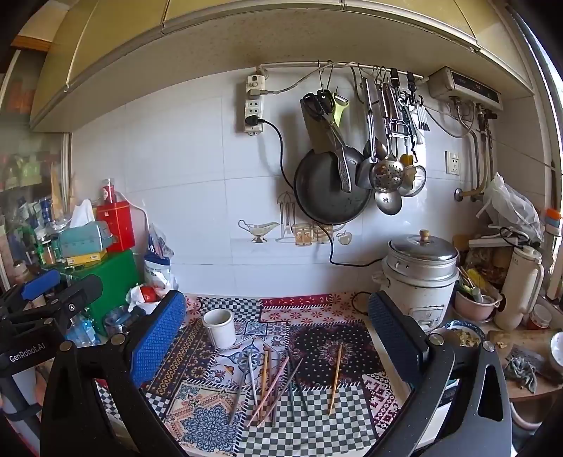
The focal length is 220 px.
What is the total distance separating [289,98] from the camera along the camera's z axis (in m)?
0.595

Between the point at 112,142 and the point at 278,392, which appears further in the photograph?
the point at 112,142

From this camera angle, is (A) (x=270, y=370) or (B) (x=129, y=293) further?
(B) (x=129, y=293)

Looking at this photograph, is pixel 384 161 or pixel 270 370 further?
pixel 384 161

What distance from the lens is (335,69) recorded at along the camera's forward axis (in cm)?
54.9

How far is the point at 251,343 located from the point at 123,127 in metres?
0.942

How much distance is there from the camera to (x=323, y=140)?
54.2 centimetres

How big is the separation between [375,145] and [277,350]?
64.2 centimetres

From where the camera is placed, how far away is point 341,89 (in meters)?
0.570

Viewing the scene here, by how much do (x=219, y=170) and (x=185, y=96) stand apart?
0.318 meters

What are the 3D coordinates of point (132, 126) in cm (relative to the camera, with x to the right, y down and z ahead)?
(-56.9, -42.4, 65.2)

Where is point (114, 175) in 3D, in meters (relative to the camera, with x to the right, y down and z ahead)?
(-0.673, -0.239, 0.708)

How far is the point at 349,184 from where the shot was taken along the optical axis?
0.535 m

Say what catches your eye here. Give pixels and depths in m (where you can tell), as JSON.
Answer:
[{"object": "thermos", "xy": [520, 292]}, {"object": "rice cooker", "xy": [418, 282], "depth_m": 0.458}]

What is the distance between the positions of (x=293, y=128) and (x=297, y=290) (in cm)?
54.8

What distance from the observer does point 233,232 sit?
723 millimetres

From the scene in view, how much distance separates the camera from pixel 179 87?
1.982 feet

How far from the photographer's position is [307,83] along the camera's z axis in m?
0.574
